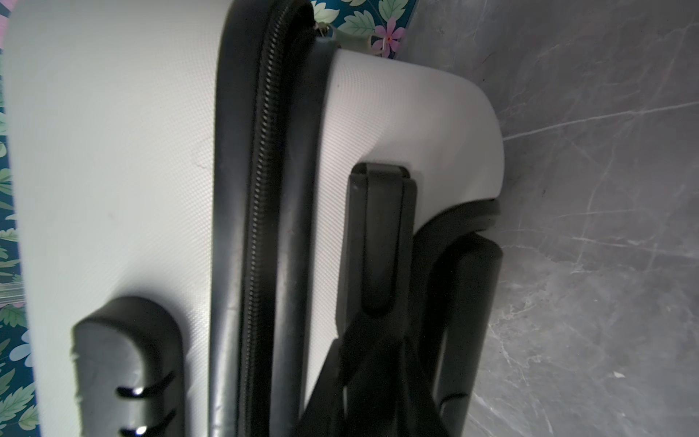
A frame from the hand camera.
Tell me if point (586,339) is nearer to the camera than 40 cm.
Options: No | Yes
Yes
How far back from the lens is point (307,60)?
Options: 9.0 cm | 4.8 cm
9.0 cm
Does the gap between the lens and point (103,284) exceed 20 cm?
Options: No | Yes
No
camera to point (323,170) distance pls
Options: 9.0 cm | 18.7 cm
9.0 cm
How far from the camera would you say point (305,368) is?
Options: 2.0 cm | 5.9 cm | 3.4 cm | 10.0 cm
10.0 cm
